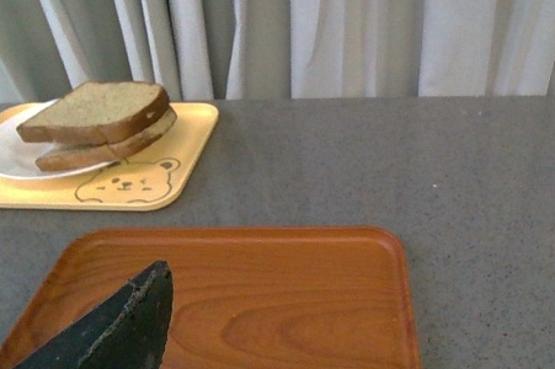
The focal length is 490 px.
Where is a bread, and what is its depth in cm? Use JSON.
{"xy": [79, 155], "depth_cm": 52.5}
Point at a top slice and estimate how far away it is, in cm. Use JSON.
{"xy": [97, 112], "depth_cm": 53.8}
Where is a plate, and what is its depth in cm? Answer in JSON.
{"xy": [5, 154], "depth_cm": 57.0}
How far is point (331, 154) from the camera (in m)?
0.591
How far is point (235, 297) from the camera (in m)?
0.406
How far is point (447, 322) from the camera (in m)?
0.384
